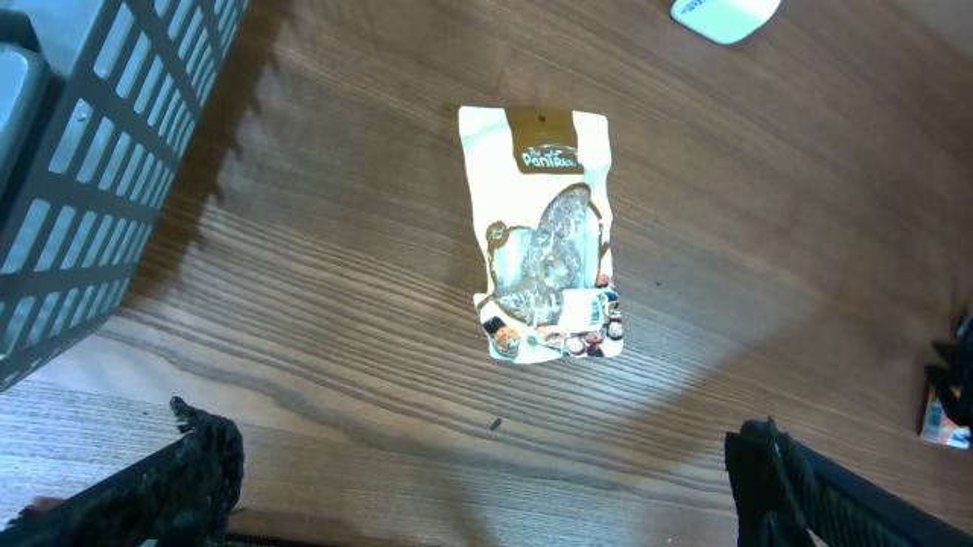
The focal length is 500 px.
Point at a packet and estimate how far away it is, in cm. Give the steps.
Location: (535, 149)
Edge pixels: (532, 110), (554, 358)
Size in pixels = √((554 - 532)² + (358 - 110)²) = 249 px
Real size ≈ 22.2 cm
Depth = focal length · real size / size in pixels = 500 · 22.2 / 249 = 44.6 cm
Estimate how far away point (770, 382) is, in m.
0.55
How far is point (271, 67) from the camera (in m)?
0.38
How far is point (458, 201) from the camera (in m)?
0.43
